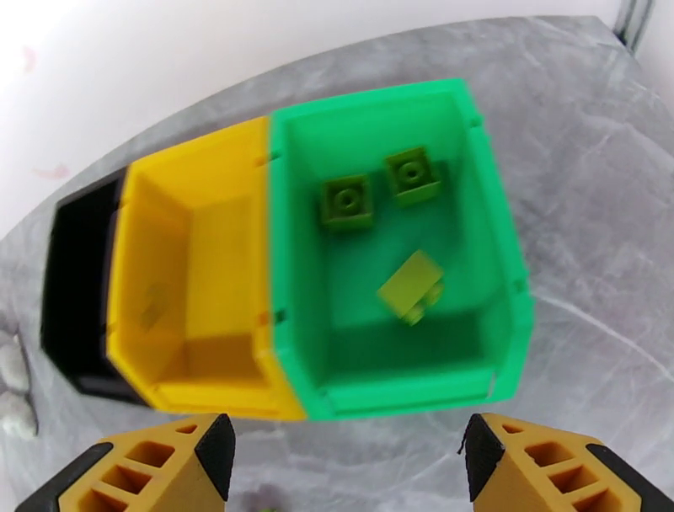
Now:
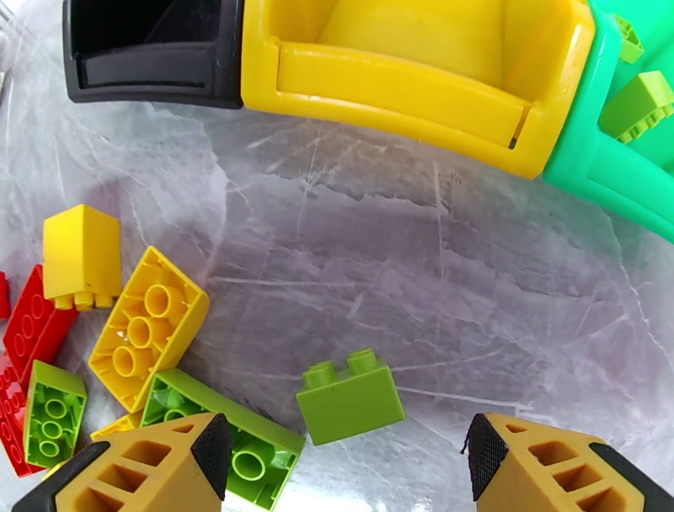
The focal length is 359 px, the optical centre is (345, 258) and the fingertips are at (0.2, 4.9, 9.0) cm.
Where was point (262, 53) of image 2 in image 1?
[146, 390]
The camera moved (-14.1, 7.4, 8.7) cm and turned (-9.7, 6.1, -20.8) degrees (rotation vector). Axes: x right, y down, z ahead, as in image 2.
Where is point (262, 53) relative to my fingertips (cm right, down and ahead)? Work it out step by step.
Same point in image 1: (146, 390)
Lens distortion: too large to triangulate
Depth by eye ≈ 10.9 cm
Right of the camera ≈ -3.0 cm
Down from the camera ≈ -7.4 cm
Offset = (right, down, depth) − fingertips = (-3.0, -7.4, 10.9) − (0.2, 4.9, 9.0) = (-3.2, -12.3, 1.9) cm
Between the fingers? no
